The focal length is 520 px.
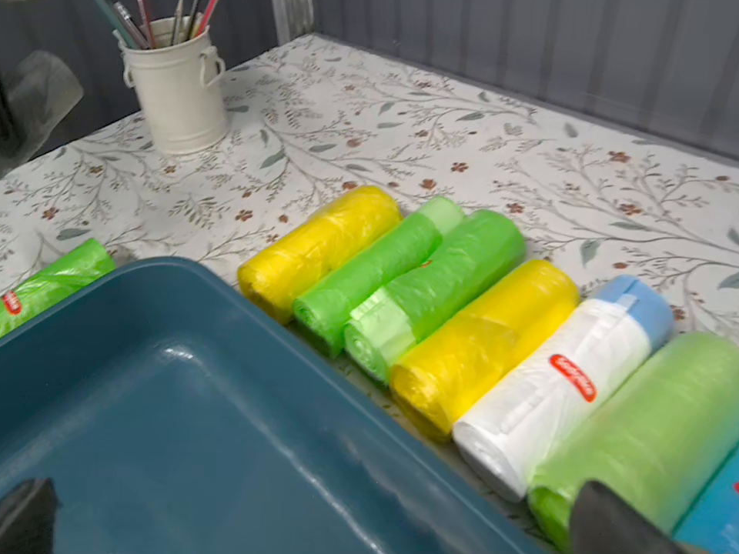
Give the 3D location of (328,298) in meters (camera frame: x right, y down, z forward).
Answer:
(-0.029, 0.012, 0.347)

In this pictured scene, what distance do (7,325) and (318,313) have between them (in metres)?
0.21

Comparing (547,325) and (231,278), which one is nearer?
(547,325)

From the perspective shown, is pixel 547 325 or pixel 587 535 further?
pixel 547 325

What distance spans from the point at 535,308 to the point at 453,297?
0.05m

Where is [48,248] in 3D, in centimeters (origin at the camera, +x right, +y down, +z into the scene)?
(-30.2, -2.5, 45.7)

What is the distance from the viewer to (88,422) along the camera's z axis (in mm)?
322

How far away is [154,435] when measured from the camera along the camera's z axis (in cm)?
31.9

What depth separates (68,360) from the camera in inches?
12.12

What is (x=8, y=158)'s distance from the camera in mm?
330

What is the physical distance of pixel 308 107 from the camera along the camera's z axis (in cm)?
62.6

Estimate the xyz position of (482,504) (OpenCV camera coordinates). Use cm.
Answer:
(4.3, 8.2, 22.0)

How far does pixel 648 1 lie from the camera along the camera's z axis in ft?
1.60

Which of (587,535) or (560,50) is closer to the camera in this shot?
(587,535)

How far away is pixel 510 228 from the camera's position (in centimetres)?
38.5

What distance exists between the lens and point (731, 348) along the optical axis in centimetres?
30.3

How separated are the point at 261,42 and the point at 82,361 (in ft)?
2.16

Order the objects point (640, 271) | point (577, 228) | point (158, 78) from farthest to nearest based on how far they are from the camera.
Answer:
point (158, 78) > point (577, 228) > point (640, 271)

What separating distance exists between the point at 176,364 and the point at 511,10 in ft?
1.65

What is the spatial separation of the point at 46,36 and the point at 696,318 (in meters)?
0.74

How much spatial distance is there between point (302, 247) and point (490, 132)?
0.29 metres

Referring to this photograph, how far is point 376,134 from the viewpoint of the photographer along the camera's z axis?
56.9cm

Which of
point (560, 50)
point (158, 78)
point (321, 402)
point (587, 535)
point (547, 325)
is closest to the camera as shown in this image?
point (587, 535)
